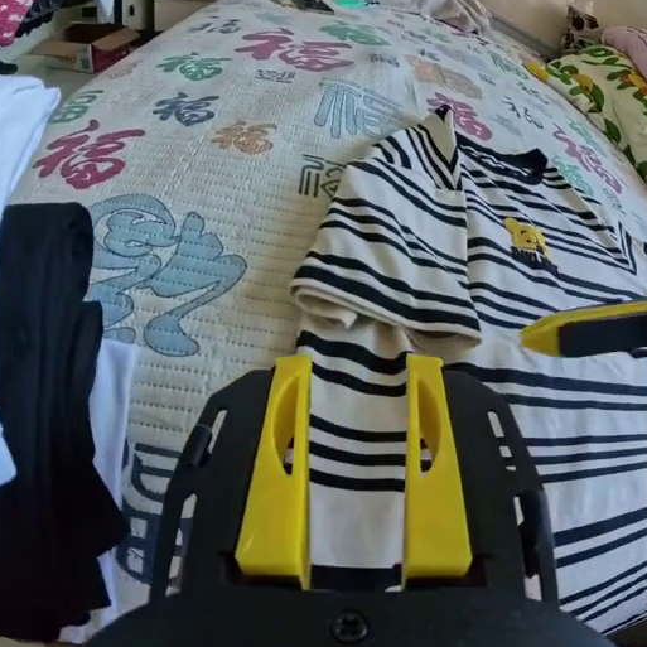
**Report the depth value at pixel (385,66). Measure in centimeters.**
About 59.0 cm

**What's the as-the-crow-flies distance from pixel (69,300) to pixel (425,554) (centimeters)?**
About 20.7 cm

**In this picture, how far from the camera is pixel (425,554) (centimeters)?**
About 5.8 cm

**Which is at a greater distance from the camera, pixel (556,208) or pixel (378,535)?**
Pixel (556,208)

**Pixel (69,300) is how far from the camera (centimeters)?**
About 17.2 cm

